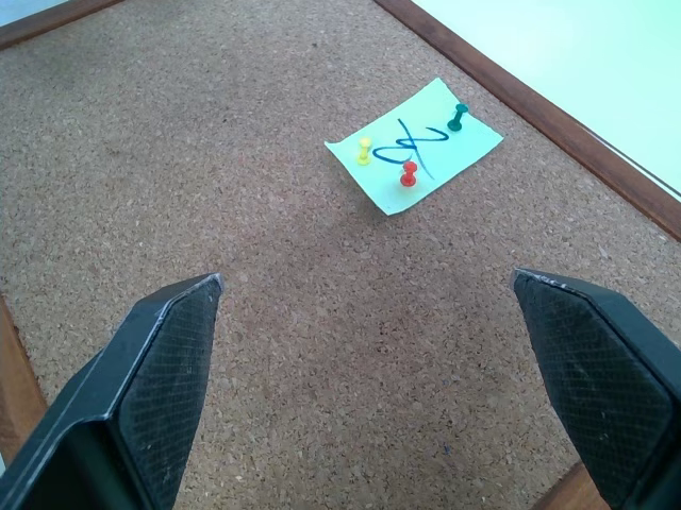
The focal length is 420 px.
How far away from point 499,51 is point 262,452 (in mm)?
262

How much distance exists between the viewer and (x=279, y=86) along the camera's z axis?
24.6cm

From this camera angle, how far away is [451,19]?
0.901 ft

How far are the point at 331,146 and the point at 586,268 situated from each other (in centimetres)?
13.8

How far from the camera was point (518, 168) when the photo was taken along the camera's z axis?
21.4cm

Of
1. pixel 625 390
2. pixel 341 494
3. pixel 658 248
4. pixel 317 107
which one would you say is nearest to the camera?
pixel 625 390

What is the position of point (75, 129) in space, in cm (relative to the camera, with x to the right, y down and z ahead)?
(-14.7, -7.0, 23.4)

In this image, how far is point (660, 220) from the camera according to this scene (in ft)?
0.646

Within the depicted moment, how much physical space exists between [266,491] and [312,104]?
194mm

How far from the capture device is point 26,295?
7.41 inches

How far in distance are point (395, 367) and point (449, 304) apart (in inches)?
1.46

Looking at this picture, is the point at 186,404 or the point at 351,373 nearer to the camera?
the point at 186,404

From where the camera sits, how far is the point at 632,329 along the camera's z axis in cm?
6.7

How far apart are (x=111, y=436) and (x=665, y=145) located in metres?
0.282

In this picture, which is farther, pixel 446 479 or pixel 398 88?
pixel 398 88

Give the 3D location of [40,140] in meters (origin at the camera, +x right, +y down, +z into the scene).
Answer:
(-0.164, -0.063, 0.231)

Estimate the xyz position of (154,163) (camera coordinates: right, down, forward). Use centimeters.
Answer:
(-9.6, -4.8, 22.2)

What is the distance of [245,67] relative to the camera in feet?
0.833

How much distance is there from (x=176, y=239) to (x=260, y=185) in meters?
0.049

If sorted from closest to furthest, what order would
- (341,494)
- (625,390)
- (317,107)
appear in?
(625,390) → (341,494) → (317,107)

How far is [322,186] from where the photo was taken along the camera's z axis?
213 mm

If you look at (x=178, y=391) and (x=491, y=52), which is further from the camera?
(x=491, y=52)

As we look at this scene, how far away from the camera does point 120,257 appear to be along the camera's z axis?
19.7 cm
